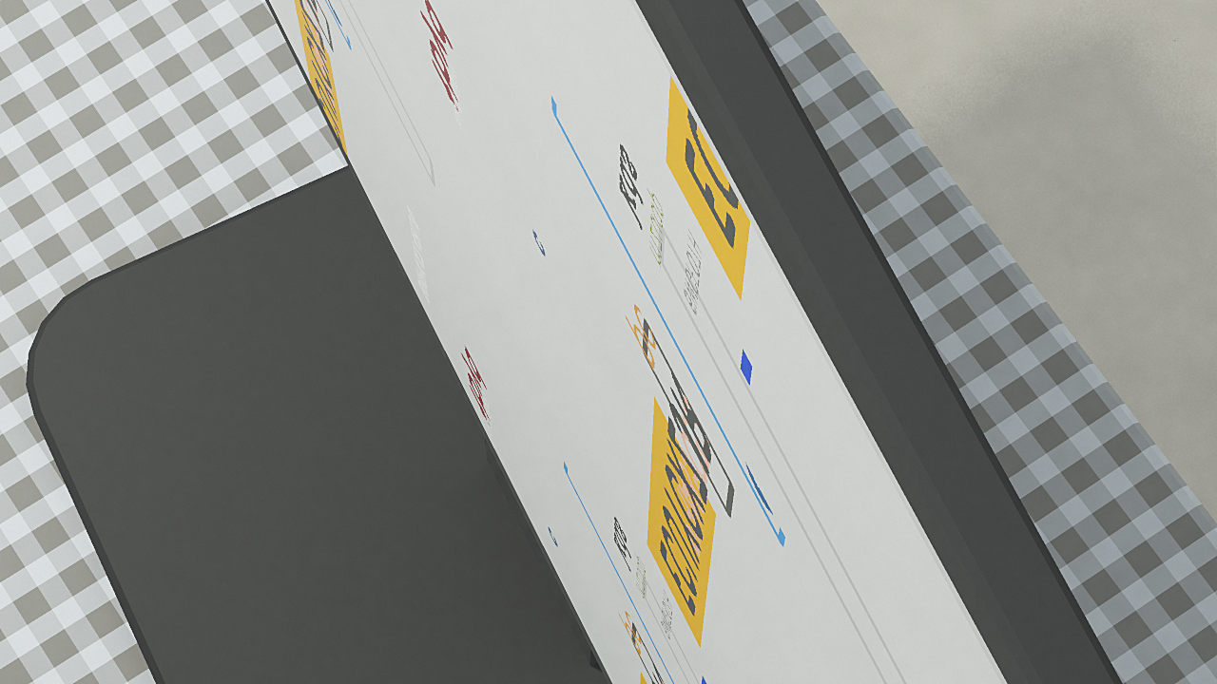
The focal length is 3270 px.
(1) Could you estimate how far the point at (383, 668) is from the camera (centimetres)?
Solution: 74.4 cm
(2) distance from camera to the point at (548, 579) (centimetres)?
Solution: 74.9 cm
(3) In this picture, how far from the camera is the point at (568, 59) (centimetres)?
Solution: 38.8 cm
(4) Depth of the point at (705, 527) from the viewer (centimetres)?
Solution: 44.3 cm
(5) Determine the additional camera distance of the point at (33, 268) over the point at (636, 204). I need it in centimetres.
Solution: 40.0 cm
(6) please estimate depth for the point at (69, 507)
I need it in centimetres.
Solution: 76.7 cm
